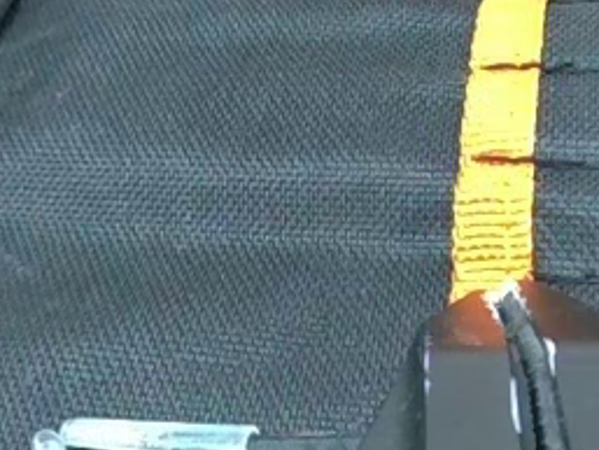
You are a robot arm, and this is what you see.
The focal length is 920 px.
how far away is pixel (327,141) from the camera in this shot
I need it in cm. Around 12.6 centimeters.
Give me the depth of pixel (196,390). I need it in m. It's roughly 0.106 meters from the lens.
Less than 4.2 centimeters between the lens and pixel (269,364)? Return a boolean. false
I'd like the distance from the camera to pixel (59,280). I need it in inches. Maybe 4.8 inches.
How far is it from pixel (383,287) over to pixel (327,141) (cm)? It's about 2.5 centimeters.
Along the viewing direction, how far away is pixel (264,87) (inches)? Around 5.3 inches.
